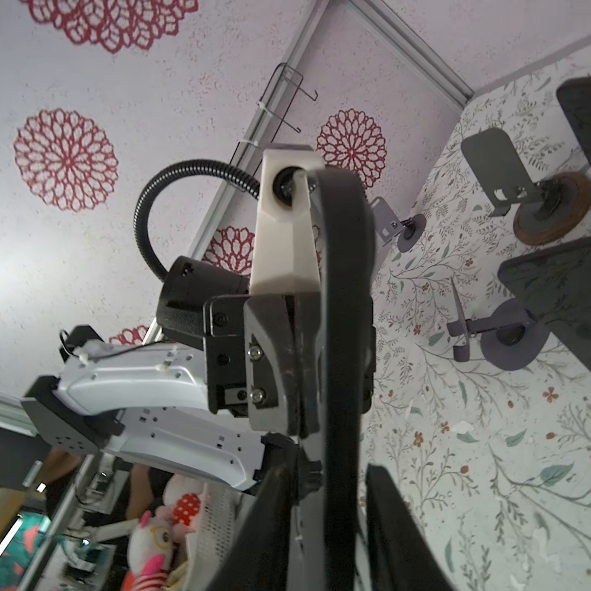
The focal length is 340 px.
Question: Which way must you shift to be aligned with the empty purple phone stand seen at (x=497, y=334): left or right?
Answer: right

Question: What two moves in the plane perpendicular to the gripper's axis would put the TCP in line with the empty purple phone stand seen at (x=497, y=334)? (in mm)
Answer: 204 mm to the right, 134 mm down

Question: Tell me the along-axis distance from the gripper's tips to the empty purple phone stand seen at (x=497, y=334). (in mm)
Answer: 273 mm

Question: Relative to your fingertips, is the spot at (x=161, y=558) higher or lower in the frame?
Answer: lower

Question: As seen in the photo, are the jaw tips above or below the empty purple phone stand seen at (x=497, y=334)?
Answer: below

